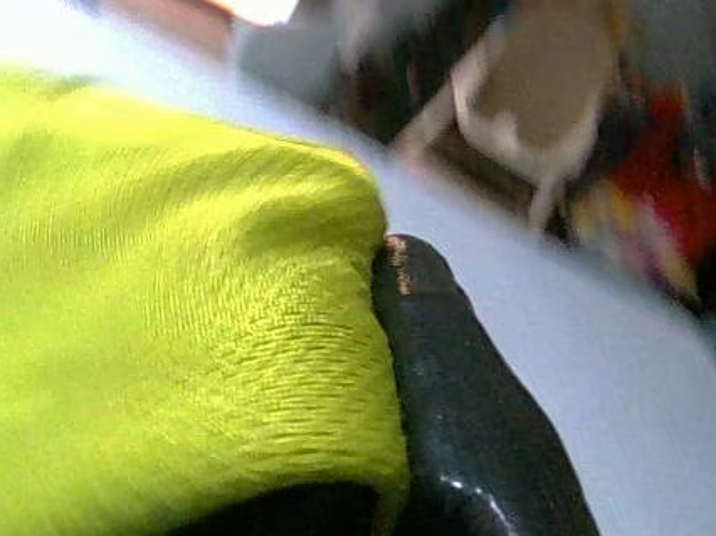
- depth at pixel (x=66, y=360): 7 centimetres
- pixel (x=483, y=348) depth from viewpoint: 7 centimetres
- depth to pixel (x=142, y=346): 7 centimetres
